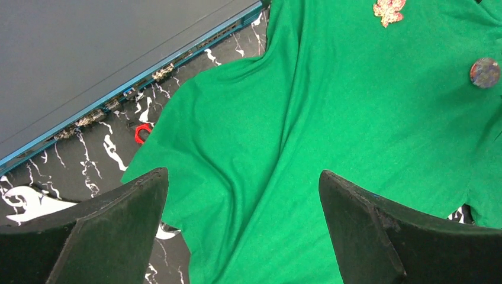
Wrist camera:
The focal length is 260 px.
Prompt: Before grasping the small round badge, does the gripper need to go left?
Response: no

Prompt: Please report the distance between the fingertips and the green polo shirt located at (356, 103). (Unit: inches)
Response: approximately 10.6in

Prompt: If the hand keeps moving straight where it points, how far until the fingertips are level with the small round badge in inches?
Response: approximately 9.1in

